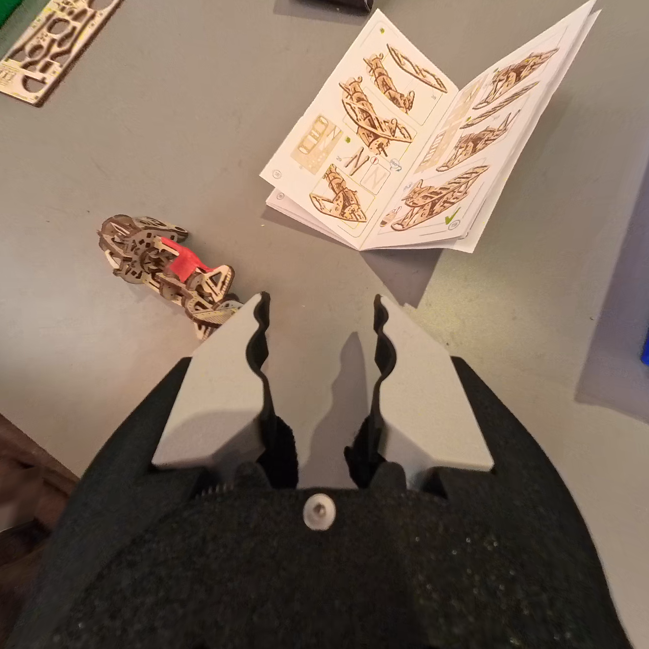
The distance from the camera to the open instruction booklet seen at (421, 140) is 0.221 metres.
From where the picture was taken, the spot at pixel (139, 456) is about 0.062 metres away.
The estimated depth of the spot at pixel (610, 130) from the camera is 0.205 metres.
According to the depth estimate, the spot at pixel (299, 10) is 0.273 metres from the camera.
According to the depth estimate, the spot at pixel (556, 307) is 0.183 metres from the camera.
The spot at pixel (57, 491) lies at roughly 0.198 metres from the camera.
